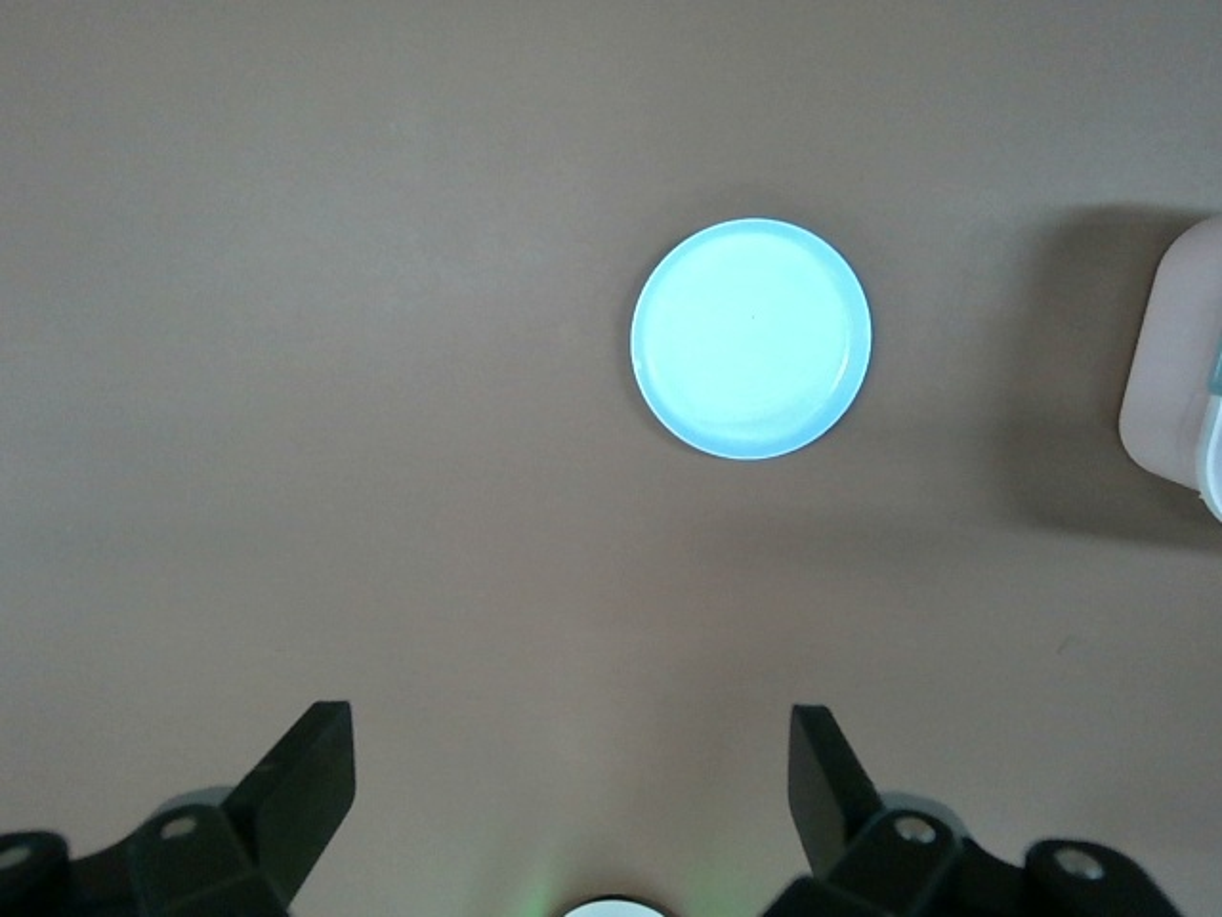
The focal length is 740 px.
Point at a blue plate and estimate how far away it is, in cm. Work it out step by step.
Pixel: (753, 314)
Edge pixels: (665, 425), (837, 253)
Size in the image = √((837 - 665)² + (425 - 253)²) = 243 px
Actual size ≈ 18.6 cm
Depth = focal length · actual size / size in the image = 740 · 18.6 / 243 = 56.6 cm
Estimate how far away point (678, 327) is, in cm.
59.1
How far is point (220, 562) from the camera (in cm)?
66.2
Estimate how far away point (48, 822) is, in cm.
72.6
